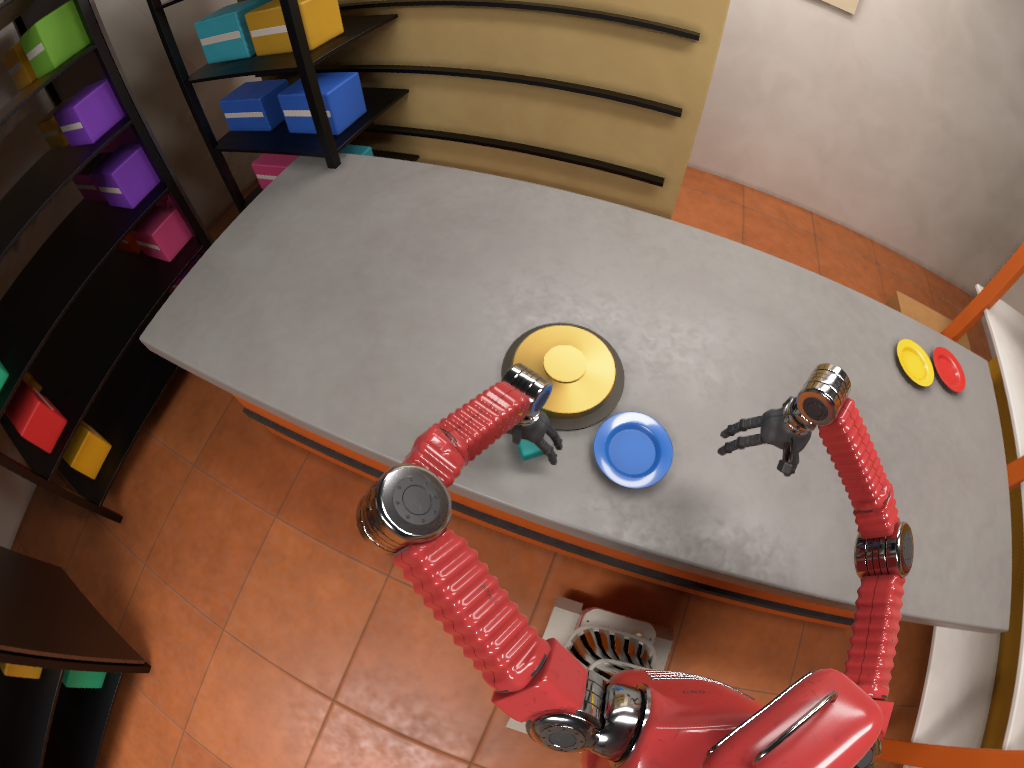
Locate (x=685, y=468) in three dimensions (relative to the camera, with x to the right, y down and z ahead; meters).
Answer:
(0.408, 0.199, 1.018)

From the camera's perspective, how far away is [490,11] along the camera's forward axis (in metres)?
1.408

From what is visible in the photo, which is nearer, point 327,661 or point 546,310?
point 546,310

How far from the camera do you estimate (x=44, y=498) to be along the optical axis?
177.5 centimetres

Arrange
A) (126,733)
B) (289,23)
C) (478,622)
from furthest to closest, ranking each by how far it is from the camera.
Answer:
(126,733) → (289,23) → (478,622)

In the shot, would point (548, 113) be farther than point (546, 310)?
Yes

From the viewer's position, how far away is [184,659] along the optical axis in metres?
1.465

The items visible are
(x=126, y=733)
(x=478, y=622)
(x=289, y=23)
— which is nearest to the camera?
(x=478, y=622)

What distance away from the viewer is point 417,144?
84.21 inches

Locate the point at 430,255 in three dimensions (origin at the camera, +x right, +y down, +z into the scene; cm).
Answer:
(-24.9, -39.3, 135.5)

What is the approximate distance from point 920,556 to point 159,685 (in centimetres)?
299.1

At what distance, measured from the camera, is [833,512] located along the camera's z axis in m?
0.943

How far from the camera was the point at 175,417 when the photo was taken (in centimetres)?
207.4

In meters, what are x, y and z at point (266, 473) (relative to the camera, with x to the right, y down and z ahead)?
(-1.159, 0.423, 1.935)

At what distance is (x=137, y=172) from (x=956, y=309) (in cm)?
545.6

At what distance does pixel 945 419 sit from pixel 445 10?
7.960 feet

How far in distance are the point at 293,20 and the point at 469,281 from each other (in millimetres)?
1100

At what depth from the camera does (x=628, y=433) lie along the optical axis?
1.059 meters

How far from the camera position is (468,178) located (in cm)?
155.4

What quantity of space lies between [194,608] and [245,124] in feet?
7.501

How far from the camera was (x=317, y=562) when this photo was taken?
68.61 inches

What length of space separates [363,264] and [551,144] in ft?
3.640

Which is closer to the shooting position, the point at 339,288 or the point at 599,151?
the point at 339,288
